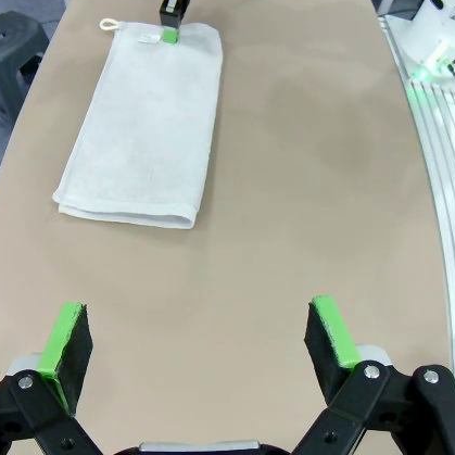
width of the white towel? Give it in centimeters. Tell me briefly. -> Just about 17.5 cm.
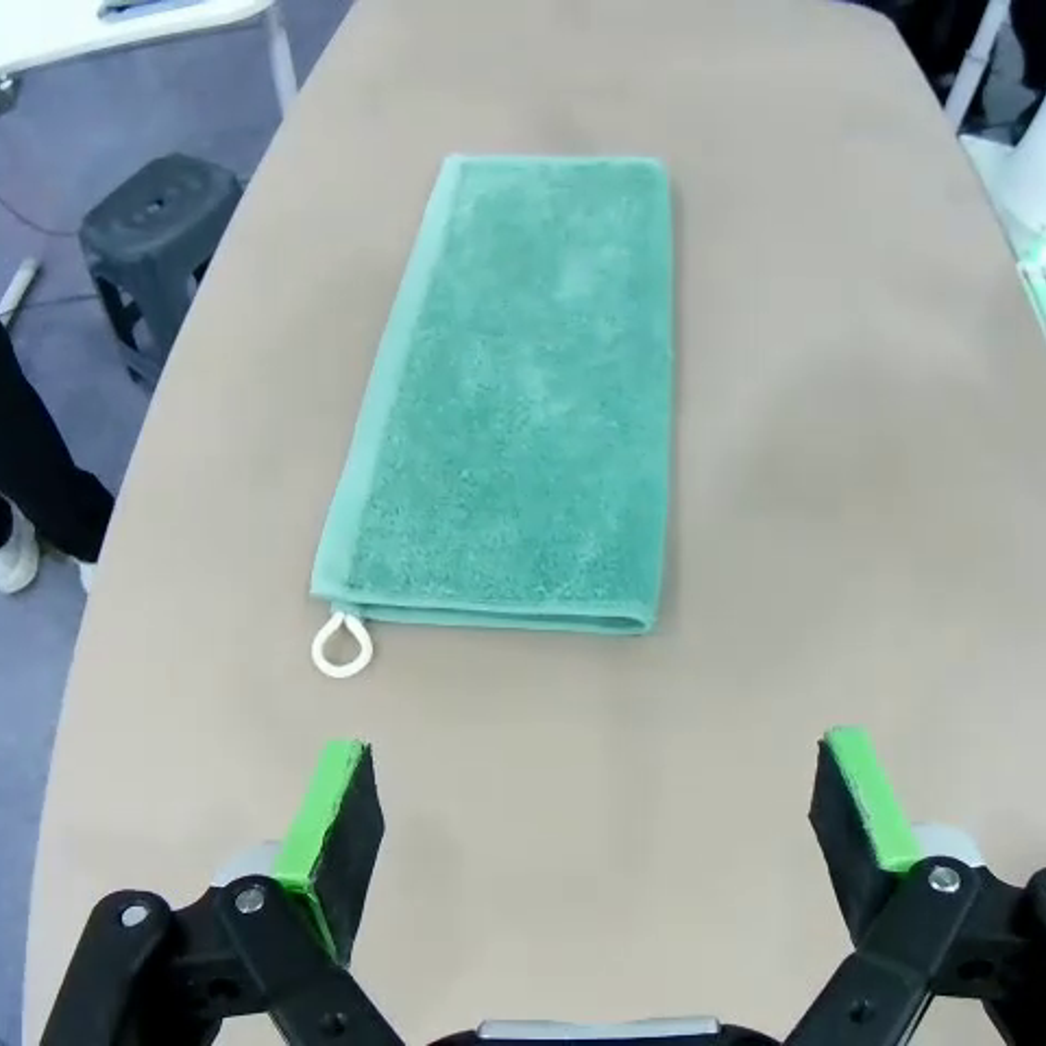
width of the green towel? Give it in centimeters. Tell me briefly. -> Just about 17.2 cm.
